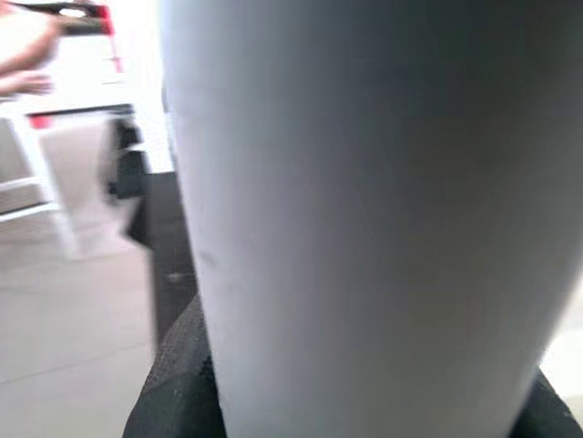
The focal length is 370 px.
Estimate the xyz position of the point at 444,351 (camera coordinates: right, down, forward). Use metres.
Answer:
(0.023, 0.020, 0.055)

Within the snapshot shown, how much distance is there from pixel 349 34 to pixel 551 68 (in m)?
0.02

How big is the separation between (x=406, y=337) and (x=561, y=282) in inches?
0.94

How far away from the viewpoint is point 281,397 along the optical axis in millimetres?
63

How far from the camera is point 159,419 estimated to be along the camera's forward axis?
0.195ft

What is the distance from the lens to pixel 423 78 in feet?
0.14

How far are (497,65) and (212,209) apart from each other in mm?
41

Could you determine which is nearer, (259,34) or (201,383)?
(259,34)

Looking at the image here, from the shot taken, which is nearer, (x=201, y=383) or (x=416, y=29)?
(x=416, y=29)

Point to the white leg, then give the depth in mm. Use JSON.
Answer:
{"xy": [363, 219], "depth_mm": 47}

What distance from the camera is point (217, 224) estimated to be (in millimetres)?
57

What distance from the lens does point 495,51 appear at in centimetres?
4.1

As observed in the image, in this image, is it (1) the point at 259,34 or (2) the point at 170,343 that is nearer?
(1) the point at 259,34

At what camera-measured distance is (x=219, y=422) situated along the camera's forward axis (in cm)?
6.4

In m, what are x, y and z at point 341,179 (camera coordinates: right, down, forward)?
(0.006, -0.004, 0.046)

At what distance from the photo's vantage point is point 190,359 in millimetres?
67

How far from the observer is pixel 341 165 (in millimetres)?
45
